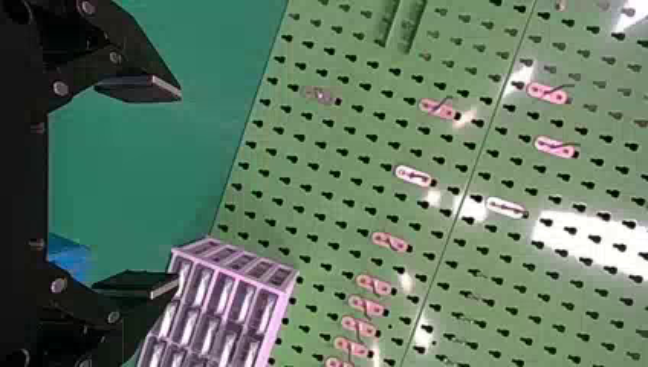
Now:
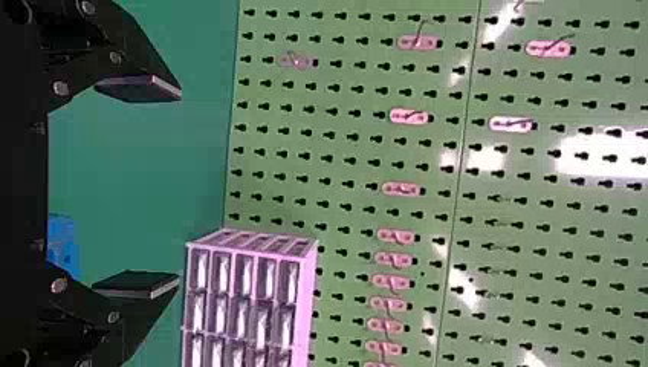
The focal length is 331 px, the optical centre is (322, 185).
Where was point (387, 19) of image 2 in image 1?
[415, 79]
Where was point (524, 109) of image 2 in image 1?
[521, 198]
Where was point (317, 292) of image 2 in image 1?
[285, 320]
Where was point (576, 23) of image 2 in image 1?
[584, 130]
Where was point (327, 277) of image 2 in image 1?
[299, 308]
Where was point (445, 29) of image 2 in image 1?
[466, 104]
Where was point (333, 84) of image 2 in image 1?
[350, 127]
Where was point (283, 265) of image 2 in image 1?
[262, 294]
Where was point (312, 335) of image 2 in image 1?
[271, 361]
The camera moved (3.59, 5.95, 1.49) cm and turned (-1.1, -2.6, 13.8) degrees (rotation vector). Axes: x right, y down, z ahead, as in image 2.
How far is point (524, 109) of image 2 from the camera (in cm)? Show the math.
Same point in image 1: (521, 198)
Lens distortion: small
With the camera's turn undone = (521, 198) rotated by (1.1, 2.6, -13.8) degrees = (539, 141)
Disparity in y = 141 - 109 = 32 px
Pixels from centre = 141 - 185 = -44 px
Depth = (focal length × move down - pixels from centre × move ahead) / disparity = (331 × 5.95 - (-44) × 1.49) / 32 = (1969.45 - (-65.56)) / 32 = 2035.01 / 32 = 63.6 cm
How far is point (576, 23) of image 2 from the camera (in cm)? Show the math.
Same point in image 1: (584, 130)
Lens distortion: small
With the camera's turn undone = (584, 130) rotated by (1.1, 2.6, -13.8) degrees = (588, 56)
Disparity in y = 56 - 23 = 33 px
Pixels from centre = 56 - 185 = -129 px
Depth = (focal length × move down - pixels from centre × move ahead) / disparity = (331 × 5.95 - (-129) × 1.49) / 33 = (1969.45 - (-192.21)) / 33 = 2161.66 / 33 = 65.5 cm
